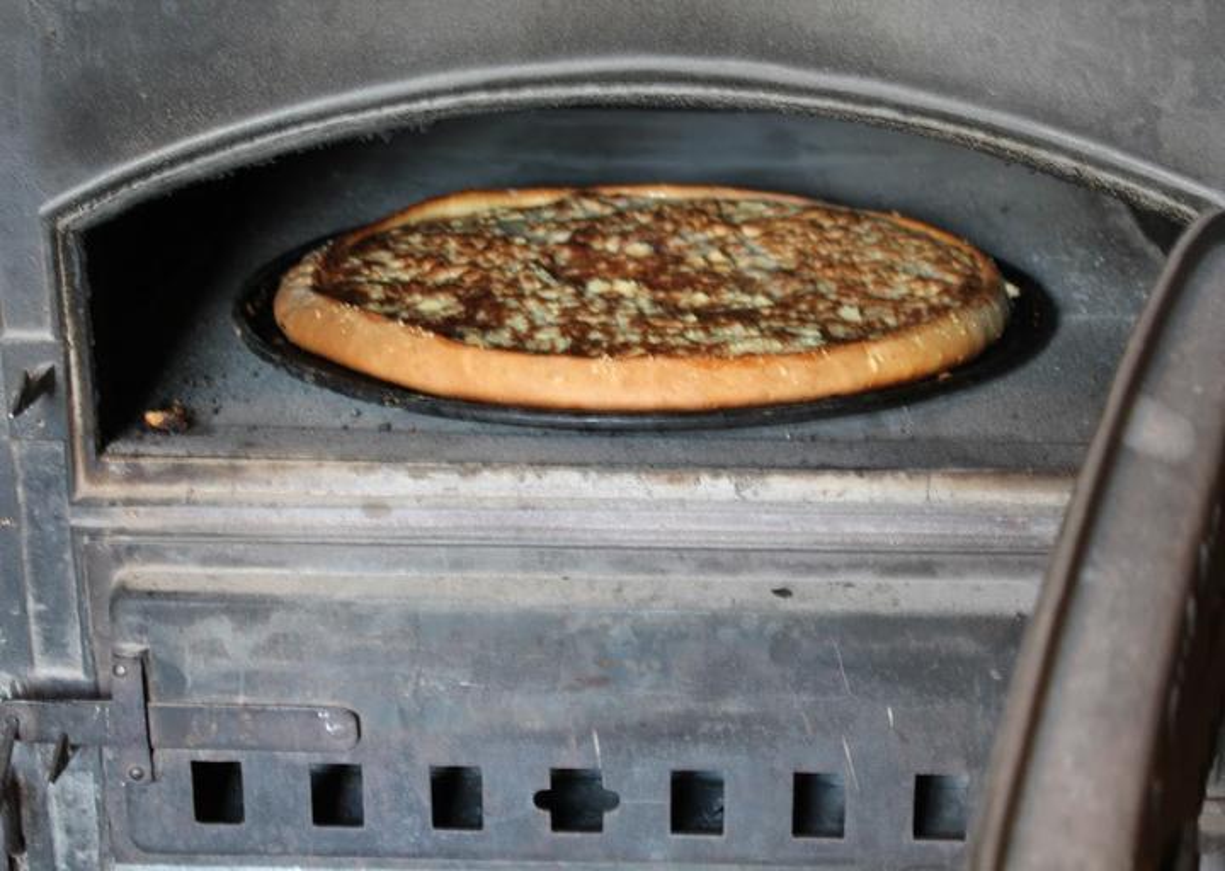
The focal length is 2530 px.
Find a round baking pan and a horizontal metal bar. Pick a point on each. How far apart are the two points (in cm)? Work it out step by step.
Round baking pan: pixel (424, 404), depth ≈ 99.4 cm
Horizontal metal bar: pixel (252, 727), depth ≈ 98.2 cm
Gap across the image ≈ 14.2 cm
Depth gap = 99.4 - 98.2 = 1.2 cm
Total distance = √(gap across the image² + depth gap²) = √(14.2² + 1.2²) = 14.3 cm
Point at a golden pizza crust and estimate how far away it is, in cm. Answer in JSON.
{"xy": [621, 375], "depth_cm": 98.8}
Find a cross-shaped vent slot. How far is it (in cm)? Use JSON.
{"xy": [577, 800], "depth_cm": 104.4}
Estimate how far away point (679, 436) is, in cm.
99.7
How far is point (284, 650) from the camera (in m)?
0.976
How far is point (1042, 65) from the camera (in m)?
0.922
